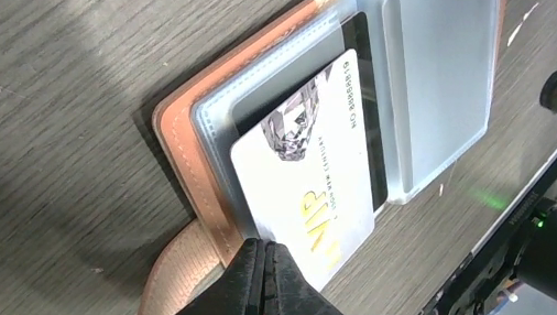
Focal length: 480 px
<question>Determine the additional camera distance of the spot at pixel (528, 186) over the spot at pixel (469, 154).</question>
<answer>~92 millimeters.</answer>
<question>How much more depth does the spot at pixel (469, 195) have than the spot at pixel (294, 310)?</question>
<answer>~196 millimeters.</answer>
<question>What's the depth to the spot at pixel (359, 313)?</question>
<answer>~246 millimeters.</answer>
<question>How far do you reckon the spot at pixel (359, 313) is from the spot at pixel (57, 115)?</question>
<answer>~192 millimeters.</answer>
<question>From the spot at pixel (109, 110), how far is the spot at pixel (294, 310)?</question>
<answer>~62 millimeters.</answer>
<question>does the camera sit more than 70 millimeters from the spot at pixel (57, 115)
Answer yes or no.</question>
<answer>Yes.</answer>
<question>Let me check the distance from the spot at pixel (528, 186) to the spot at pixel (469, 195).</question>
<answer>~98 millimeters.</answer>
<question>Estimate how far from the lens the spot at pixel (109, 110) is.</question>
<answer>~111 millimeters.</answer>
